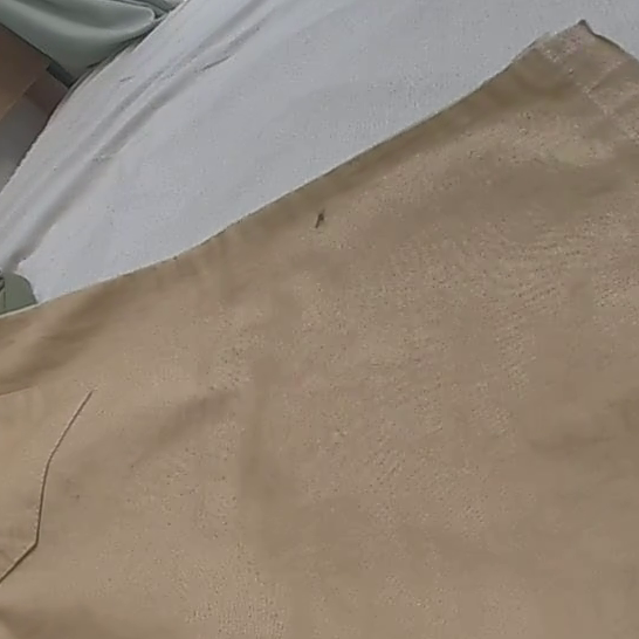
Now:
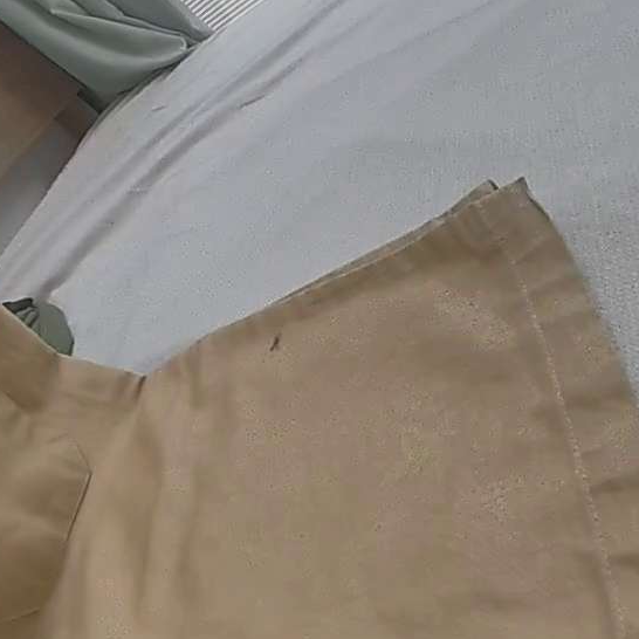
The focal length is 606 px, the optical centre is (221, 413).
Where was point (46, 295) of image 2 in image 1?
[13, 267]
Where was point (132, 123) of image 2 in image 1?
[102, 92]
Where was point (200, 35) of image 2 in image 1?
[168, 6]
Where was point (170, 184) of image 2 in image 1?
[132, 151]
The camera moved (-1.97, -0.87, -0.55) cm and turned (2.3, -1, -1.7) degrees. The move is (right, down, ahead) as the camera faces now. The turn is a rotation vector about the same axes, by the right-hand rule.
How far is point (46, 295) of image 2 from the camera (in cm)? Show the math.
In image 1: (13, 267)
Lens distortion: too large to triangulate
Depth by eye ≈ 66.3 cm
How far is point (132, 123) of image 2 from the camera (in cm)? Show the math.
In image 1: (102, 92)
Lens distortion: too large to triangulate
Depth by eye ≈ 98.4 cm
